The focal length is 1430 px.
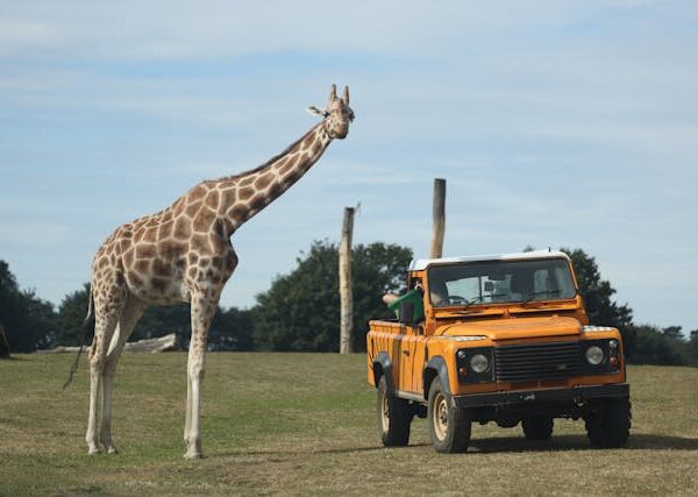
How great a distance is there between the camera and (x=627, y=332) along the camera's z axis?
239ft

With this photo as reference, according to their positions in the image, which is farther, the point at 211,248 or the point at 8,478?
the point at 211,248

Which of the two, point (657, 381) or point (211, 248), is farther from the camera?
point (657, 381)

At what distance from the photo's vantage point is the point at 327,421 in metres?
27.1

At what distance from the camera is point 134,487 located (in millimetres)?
16250

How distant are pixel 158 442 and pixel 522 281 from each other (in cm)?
665

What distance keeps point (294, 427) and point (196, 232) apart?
6.46 meters

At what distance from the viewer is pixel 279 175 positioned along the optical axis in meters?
21.2

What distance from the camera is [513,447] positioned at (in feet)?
66.0

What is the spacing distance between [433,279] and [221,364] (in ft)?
75.8

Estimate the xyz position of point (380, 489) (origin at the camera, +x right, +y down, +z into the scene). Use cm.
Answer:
(34, 258, 1534)

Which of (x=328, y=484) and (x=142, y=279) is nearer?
(x=328, y=484)

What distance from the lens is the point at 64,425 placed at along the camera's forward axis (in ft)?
83.4

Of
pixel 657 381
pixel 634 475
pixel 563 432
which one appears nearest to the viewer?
pixel 634 475

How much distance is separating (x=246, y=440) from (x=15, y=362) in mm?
17499

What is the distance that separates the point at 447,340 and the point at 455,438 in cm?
124

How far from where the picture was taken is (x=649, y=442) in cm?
2016

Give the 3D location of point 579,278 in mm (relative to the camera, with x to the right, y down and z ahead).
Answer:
(12442, 1630, 77250)

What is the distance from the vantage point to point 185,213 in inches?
822

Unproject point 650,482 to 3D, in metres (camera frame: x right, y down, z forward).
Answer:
(3.15, 2.44, 14.98)

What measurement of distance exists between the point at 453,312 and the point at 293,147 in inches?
146

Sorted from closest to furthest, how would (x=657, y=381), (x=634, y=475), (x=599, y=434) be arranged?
(x=634, y=475) < (x=599, y=434) < (x=657, y=381)

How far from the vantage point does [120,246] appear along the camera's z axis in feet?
70.0
